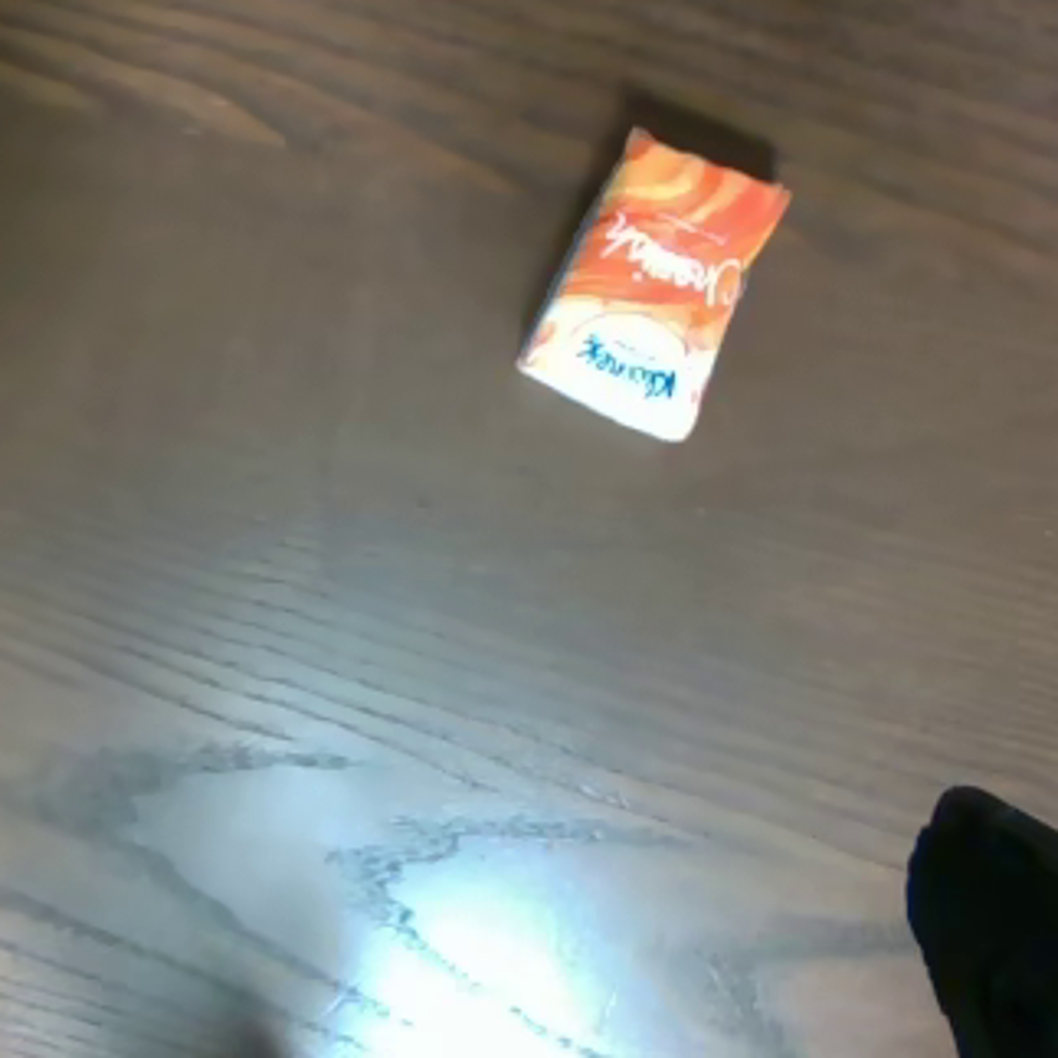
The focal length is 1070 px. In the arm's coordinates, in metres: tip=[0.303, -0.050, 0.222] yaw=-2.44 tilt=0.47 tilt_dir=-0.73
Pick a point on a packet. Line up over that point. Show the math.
Packet: pixel (686, 217)
Going straight down, the gripper lands at: (448, 585)
Gap right in the image ≈ 0.062 m
Gap up in the image ≈ 0.103 m
Image right, in the arm's axes = (cos(yaw), sin(yaw)) = (cos(-2.44), sin(-2.44)) = (-0.764, -0.645)
Image up, in the arm's axes = (-sin(yaw), cos(yaw)) = (0.645, -0.764)
Move = gap right × image right + gap up × image up = 0.062 × (-0.764, -0.645) + 0.103 × (0.645, -0.764) = (0.019, -0.119) m
Goal = tip + move = (0.303, -0.050) + (0.019, -0.119) = (0.322, -0.169) m
Distance to move = √(0.019² + (-0.119)²) = 0.121 m
Already lined up (within 0.02 m)? 0.121 ≥ 0.02, so no
